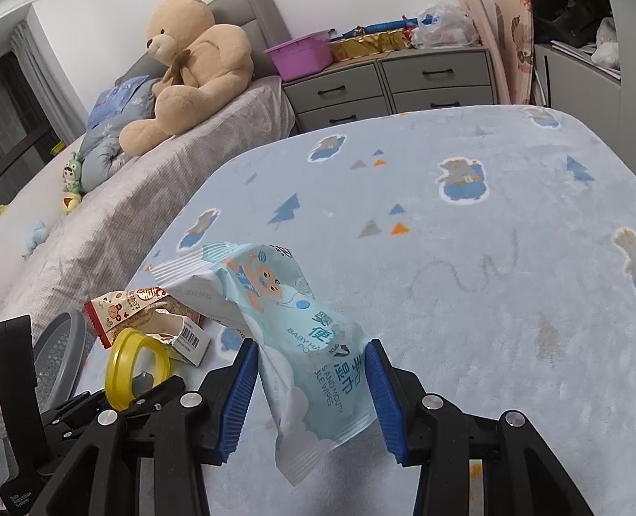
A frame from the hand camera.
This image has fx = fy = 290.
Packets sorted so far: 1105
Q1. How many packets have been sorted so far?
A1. 1105 packets

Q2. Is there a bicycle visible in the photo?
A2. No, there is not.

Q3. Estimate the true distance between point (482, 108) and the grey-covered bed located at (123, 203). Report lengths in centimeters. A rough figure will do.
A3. 81 cm

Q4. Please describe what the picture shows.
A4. The picture shows a black gripper with blue pads around a light blue and white packet above a pale blue patterned surface, with a bed, a large teddy bear and grey drawers in the background.

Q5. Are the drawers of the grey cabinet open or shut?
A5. The drawers of the grey cabinet are shut.

